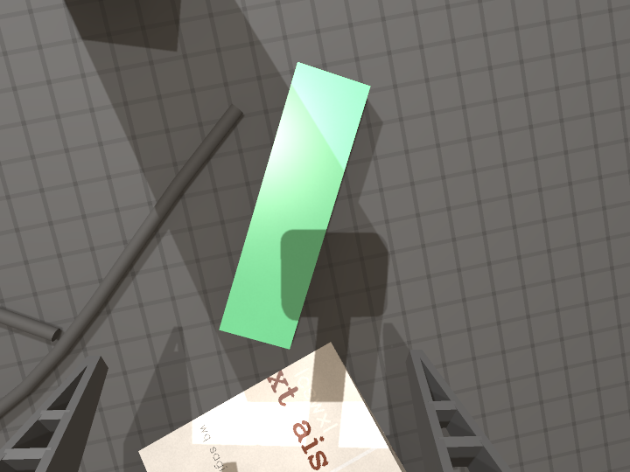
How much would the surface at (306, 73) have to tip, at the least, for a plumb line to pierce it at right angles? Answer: ~0°
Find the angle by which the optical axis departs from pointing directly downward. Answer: ~6°
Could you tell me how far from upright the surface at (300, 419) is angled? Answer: ~73°
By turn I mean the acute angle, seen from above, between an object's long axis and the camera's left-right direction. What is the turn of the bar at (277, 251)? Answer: ~73°
